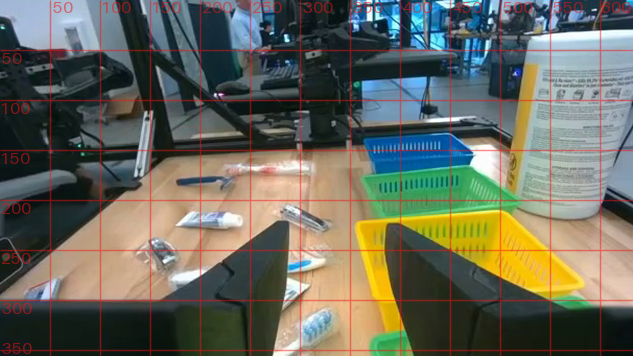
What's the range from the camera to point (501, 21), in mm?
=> 4489 millimeters
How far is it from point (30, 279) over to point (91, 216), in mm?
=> 141 millimeters
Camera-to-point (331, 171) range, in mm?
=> 613 millimeters
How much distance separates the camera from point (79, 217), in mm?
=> 515 millimeters
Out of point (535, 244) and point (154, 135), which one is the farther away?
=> point (154, 135)
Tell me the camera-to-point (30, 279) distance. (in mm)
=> 381 millimeters
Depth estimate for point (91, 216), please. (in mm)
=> 508 millimeters
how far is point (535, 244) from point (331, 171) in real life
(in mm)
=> 369 millimeters
